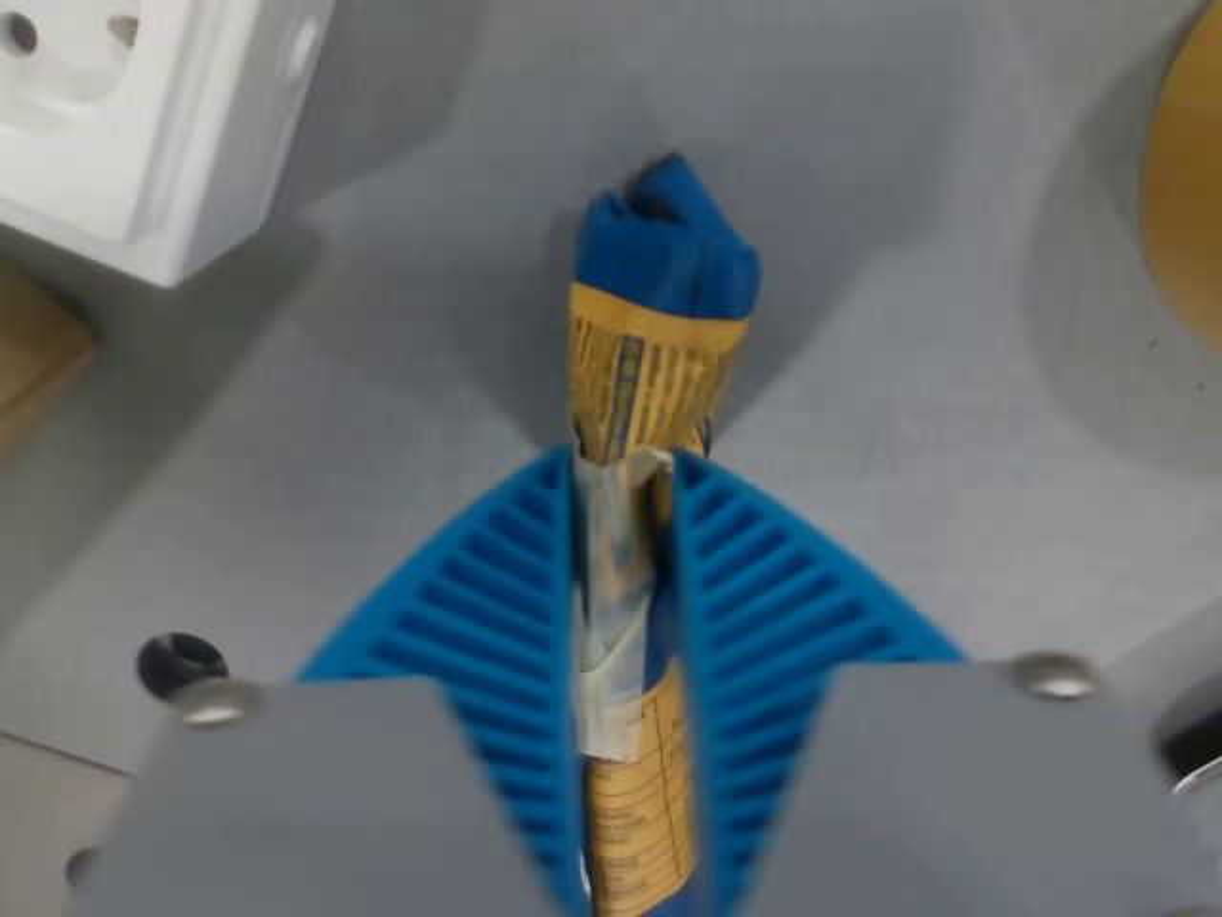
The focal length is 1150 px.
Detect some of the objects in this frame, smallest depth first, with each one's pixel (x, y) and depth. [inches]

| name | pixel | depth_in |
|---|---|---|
| white power socket | [149, 140] | 5.6 |
| brown cardboard box | [42, 346] | 7.3 |

